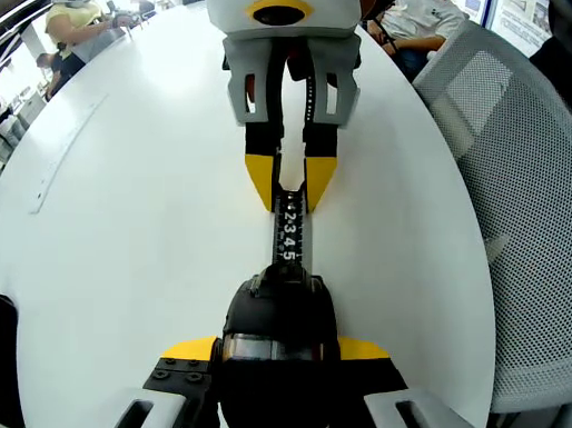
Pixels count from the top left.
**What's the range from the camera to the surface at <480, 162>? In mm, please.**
around 209 millimeters

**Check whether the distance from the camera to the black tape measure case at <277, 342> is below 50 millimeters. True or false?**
false

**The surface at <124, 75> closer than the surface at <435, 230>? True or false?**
false

